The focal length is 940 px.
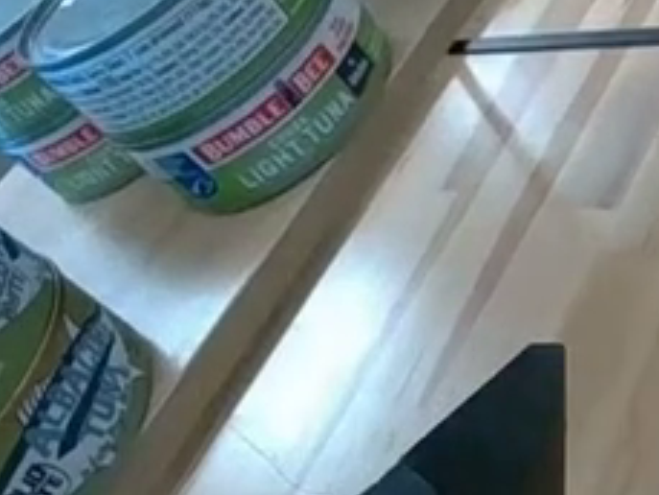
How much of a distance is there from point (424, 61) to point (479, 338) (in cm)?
15.1

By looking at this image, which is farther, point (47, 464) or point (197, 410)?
point (197, 410)

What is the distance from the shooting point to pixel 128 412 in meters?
0.248

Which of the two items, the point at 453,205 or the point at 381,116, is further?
the point at 453,205

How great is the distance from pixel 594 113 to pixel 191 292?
256 mm

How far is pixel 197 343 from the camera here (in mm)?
260

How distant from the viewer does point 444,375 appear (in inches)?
16.00

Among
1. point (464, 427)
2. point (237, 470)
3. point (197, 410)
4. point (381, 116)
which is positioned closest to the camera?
point (464, 427)

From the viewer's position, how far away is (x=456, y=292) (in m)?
0.436

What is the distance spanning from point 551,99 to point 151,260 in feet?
0.853

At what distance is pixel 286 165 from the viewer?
0.276 m

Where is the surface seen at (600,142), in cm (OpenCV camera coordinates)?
(13.1, -5.1, 43.9)

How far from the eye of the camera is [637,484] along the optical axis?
0.312m

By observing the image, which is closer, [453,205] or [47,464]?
[47,464]

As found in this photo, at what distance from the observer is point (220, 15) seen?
251 millimetres

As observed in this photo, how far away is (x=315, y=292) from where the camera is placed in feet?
1.655

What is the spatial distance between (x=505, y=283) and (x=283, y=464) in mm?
127

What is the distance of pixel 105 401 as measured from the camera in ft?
0.797

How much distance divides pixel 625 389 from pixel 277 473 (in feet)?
0.552

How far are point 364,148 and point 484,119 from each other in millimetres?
240

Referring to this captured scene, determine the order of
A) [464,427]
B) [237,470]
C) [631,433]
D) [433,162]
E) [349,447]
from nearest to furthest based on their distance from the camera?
1. [464,427]
2. [631,433]
3. [349,447]
4. [237,470]
5. [433,162]

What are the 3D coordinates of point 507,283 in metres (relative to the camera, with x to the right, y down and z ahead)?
(0.081, 0.016, 0.418)

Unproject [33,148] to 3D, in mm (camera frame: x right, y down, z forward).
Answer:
(-96, -34, 349)
